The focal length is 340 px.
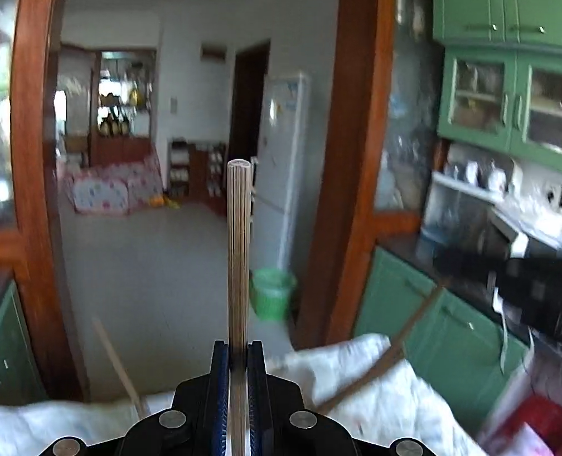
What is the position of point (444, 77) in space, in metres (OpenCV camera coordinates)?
(0.713, -0.658, 1.266)

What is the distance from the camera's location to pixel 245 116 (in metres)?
4.055

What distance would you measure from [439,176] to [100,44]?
4.281 meters

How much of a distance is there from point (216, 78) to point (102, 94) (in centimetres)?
159.7

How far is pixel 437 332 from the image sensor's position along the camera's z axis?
111.2 centimetres

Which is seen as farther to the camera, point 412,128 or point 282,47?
point 282,47

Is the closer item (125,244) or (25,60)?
(25,60)

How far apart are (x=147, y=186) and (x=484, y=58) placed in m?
3.689

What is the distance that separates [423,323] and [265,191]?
1393 mm

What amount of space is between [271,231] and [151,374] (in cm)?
115.7

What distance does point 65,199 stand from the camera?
3.688 metres

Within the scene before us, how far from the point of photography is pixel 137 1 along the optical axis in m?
3.417

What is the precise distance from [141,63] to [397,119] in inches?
158.56

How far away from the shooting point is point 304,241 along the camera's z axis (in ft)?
7.143

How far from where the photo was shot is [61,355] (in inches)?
36.90

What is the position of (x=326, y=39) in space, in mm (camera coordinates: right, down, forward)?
(393, -1494, 2416)

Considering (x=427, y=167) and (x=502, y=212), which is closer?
(x=502, y=212)

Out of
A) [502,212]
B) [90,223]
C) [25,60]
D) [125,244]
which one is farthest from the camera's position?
[90,223]

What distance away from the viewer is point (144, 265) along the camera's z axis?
2505 mm

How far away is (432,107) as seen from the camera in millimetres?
1394

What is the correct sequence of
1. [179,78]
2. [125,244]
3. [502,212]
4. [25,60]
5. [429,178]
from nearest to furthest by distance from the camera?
1. [25,60]
2. [502,212]
3. [429,178]
4. [125,244]
5. [179,78]

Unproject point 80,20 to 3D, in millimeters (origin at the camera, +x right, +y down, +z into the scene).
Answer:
(-2485, -2839, 3346)

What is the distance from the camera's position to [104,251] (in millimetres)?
2628
